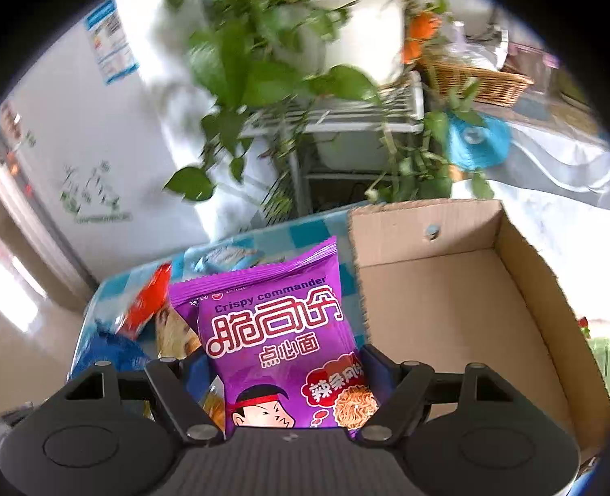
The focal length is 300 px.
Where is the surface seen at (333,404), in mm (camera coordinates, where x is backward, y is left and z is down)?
(-107, -12, 61)

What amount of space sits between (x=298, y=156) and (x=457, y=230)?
1.311 feet

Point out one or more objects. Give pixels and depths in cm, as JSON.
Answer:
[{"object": "purple noodle snack pack", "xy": [274, 326], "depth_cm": 12.1}, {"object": "open cardboard box", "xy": [453, 314], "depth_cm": 27.4}]

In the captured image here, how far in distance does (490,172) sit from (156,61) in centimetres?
47.9

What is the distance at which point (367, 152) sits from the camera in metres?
0.600

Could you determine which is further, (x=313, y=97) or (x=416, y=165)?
(x=416, y=165)

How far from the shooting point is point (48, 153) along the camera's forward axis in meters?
0.396

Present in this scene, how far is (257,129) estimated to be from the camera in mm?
349

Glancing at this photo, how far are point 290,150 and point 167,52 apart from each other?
21.4 cm

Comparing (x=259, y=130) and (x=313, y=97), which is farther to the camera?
(x=259, y=130)

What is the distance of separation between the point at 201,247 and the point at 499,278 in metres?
0.418

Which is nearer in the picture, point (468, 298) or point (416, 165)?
point (468, 298)

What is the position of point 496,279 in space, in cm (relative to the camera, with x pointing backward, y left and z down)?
(-29.4, -22.0, 3.2)

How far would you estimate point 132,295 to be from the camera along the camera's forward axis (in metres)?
0.394

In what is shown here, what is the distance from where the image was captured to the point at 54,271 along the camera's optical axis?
0.621 meters

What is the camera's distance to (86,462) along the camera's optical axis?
0.033 metres

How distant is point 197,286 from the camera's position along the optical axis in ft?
0.419

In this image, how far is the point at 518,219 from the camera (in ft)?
1.345
